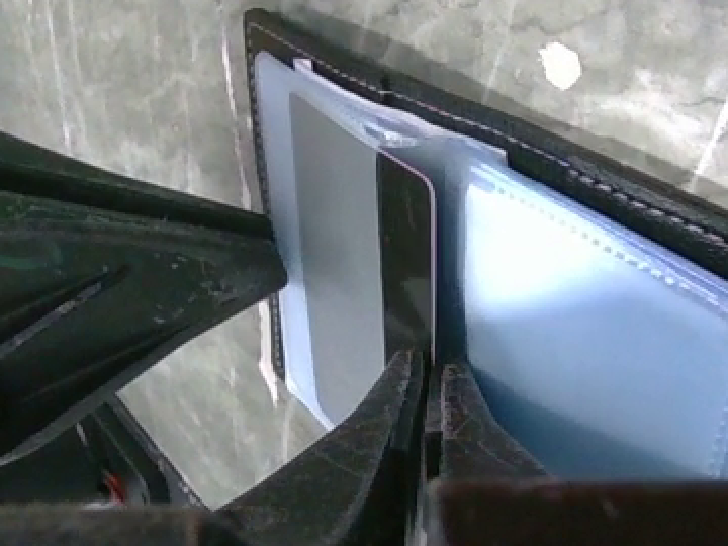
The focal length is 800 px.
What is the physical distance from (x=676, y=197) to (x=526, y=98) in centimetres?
3.2

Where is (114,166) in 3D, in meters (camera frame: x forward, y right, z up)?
(0.328, -0.098, 0.042)

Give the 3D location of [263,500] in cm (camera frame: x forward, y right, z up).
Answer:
(8.2, -1.0, -2.3)

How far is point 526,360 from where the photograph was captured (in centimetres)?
12.7

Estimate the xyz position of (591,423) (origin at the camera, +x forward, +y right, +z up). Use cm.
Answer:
(11.8, 3.5, -2.3)

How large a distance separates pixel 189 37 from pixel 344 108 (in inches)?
3.76

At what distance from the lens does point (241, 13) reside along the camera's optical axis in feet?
0.642

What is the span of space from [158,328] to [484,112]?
10.1 cm

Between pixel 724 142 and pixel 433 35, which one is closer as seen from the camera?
pixel 724 142

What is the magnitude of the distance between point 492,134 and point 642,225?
1.23 inches

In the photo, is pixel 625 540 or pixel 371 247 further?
pixel 371 247

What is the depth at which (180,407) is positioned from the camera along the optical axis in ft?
1.152

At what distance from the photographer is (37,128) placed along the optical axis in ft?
1.377

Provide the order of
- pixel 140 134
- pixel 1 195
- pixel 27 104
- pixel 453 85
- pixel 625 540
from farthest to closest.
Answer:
pixel 27 104 > pixel 140 134 > pixel 1 195 > pixel 453 85 > pixel 625 540

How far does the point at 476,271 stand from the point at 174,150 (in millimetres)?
158

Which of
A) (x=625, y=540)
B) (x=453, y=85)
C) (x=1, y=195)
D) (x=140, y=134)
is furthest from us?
(x=140, y=134)

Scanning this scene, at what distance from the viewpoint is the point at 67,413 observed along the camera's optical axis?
193 millimetres

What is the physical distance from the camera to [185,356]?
1.063 feet

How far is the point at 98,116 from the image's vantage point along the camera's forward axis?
1.068 feet

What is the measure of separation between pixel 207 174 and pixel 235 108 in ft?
0.119

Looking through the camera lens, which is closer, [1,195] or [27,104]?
[1,195]

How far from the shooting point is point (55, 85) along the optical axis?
36.6 cm

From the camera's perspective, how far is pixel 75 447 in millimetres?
469
